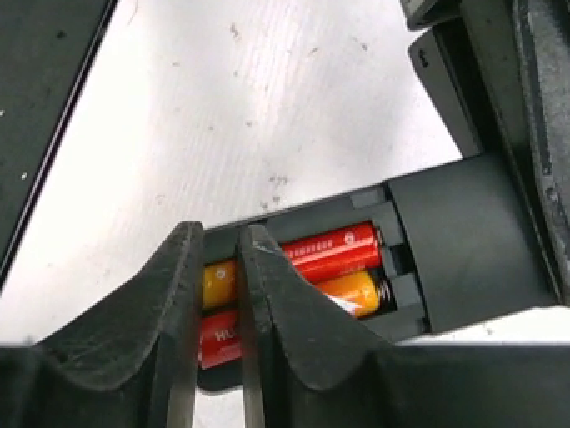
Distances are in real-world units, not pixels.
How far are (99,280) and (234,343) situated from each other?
207mm

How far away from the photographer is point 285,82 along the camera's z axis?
37.3 cm

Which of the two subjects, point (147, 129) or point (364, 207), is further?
point (147, 129)

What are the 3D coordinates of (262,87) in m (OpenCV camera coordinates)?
(-0.013, -0.072, 0.368)

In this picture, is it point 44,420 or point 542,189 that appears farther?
point 542,189

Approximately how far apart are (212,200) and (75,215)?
73mm

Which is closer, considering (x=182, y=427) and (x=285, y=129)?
(x=182, y=427)

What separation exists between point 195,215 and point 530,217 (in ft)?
0.733

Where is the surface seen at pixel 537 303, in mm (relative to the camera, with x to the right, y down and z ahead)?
(58, 20, 158)

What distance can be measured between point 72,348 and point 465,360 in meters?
0.055

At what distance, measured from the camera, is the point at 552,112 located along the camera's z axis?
0.488 ft

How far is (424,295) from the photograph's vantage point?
15.3 centimetres

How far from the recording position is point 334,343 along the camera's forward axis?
0.273 ft

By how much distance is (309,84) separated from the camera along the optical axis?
0.377 metres

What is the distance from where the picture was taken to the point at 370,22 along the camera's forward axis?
1.285 ft

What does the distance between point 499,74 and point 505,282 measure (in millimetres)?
47

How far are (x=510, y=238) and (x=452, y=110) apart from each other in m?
0.042

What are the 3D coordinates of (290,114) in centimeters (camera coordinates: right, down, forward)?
(0.3, -5.7, 37.3)

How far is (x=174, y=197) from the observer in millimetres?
349

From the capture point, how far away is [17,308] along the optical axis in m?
0.322

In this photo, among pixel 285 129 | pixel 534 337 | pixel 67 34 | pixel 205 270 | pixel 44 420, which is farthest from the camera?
pixel 534 337

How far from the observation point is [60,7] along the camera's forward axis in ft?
1.104

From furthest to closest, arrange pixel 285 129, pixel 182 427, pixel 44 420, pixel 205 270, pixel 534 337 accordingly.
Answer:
pixel 534 337, pixel 285 129, pixel 205 270, pixel 182 427, pixel 44 420
